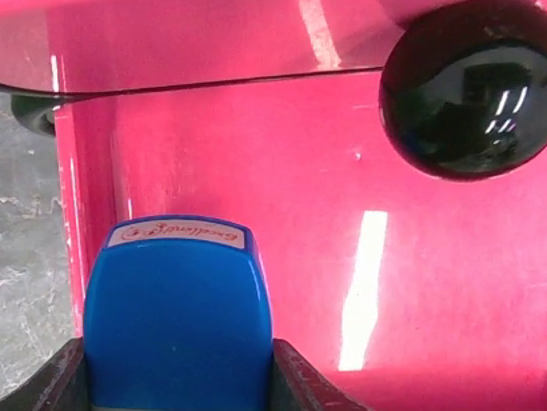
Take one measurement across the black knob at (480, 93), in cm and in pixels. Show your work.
Real size ≈ 2.8 cm
Edges: (462, 3), (496, 173)
Size in pixels = √((496 - 462)² + (173 - 3)²) = 173 px
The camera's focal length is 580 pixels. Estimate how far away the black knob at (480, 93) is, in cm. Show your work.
Depth = focal length × real size / size in pixels = 580 × 2.8 / 173 = 9.4 cm
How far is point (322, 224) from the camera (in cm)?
18.1
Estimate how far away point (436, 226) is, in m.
0.179
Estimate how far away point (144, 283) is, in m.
0.132
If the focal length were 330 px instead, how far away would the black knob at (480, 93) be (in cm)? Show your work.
Depth = focal length × real size / size in pixels = 330 × 2.8 / 173 = 5.3 cm
